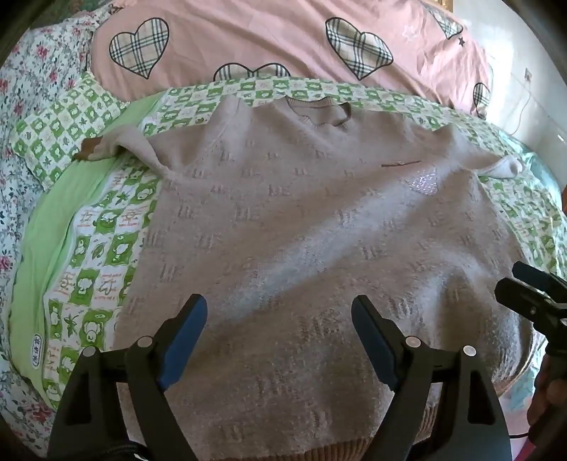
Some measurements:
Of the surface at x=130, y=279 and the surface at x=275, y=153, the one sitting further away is the surface at x=275, y=153.
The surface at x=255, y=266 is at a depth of 167 millimeters.
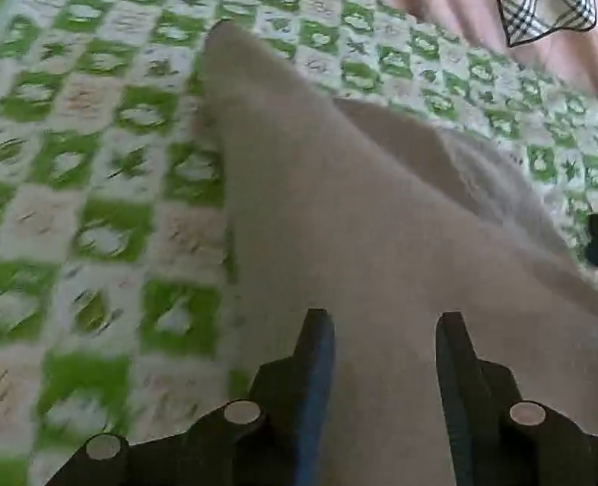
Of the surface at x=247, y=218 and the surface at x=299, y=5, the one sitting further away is the surface at x=299, y=5.
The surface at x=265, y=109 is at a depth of 262 millimeters.
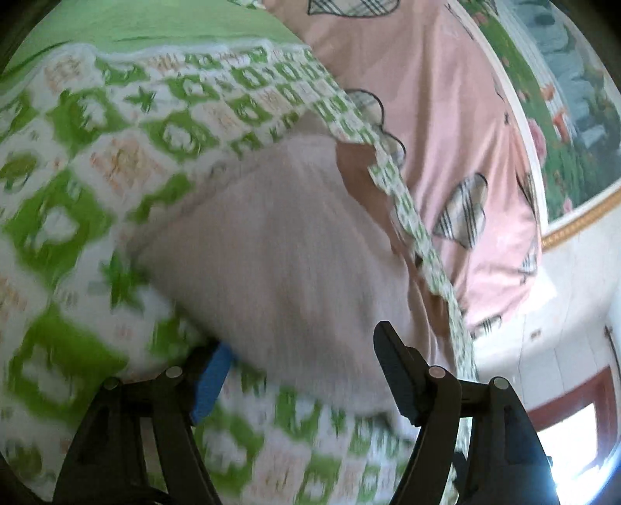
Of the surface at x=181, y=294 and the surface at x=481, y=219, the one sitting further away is the surface at x=481, y=219.
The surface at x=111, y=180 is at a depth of 81 millimeters.
